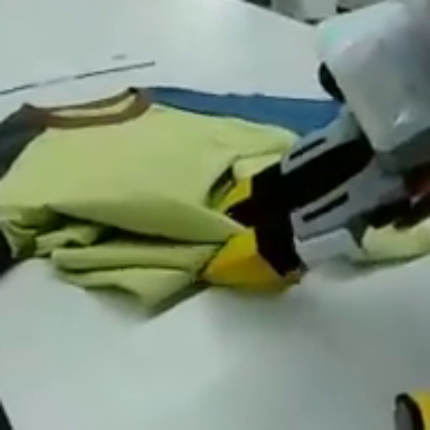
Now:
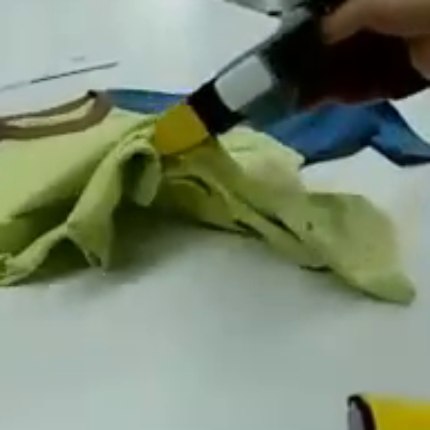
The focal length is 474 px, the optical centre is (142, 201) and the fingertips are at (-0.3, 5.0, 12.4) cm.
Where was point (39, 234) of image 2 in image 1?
[78, 213]
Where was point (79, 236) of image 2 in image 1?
[116, 218]
